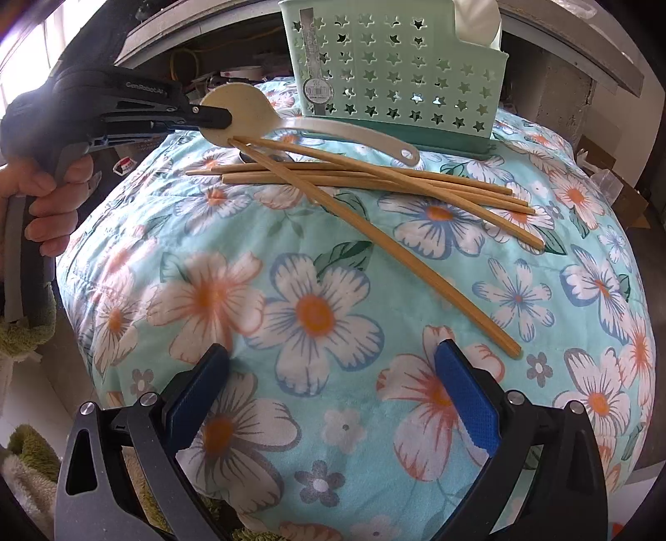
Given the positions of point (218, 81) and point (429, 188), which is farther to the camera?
point (218, 81)

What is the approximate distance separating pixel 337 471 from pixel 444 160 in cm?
21.2

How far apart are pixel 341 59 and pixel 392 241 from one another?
15.4 centimetres

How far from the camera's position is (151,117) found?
0.13 m

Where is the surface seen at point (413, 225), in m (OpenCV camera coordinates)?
(0.050, -0.030, 0.146)

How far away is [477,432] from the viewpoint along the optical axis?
6.2cm

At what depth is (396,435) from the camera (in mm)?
79

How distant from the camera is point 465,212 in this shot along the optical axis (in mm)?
148

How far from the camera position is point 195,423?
6.9cm

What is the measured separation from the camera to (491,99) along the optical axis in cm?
13.5

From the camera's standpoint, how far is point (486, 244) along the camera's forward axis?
13.4 cm

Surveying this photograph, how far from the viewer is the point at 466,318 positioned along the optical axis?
0.358 feet

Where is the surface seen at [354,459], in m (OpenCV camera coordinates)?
(0.008, 0.066, 0.074)

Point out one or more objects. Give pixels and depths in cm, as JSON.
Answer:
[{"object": "spoon", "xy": [249, 110], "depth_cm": 16.4}, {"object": "mint green star-holed utensil holder", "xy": [396, 70], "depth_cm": 14.2}, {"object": "floral cloth", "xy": [316, 316], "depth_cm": 11.5}]

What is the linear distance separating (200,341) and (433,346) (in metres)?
0.11

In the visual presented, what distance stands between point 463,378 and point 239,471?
90 millimetres

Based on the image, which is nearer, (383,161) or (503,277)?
(503,277)
